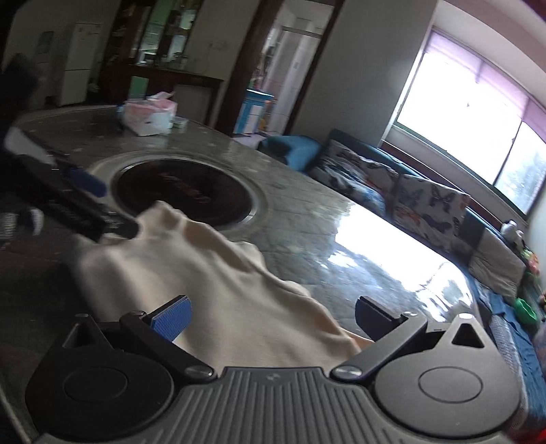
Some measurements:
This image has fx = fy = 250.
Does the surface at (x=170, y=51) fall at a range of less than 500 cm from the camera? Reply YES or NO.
YES
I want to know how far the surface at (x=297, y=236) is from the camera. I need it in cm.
About 37.2 cm
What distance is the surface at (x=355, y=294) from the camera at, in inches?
About 12.0 in
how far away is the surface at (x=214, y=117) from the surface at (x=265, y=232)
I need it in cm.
About 256.4 cm
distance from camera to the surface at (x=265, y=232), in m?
About 0.353 m
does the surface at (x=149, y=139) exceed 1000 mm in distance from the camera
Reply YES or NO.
NO
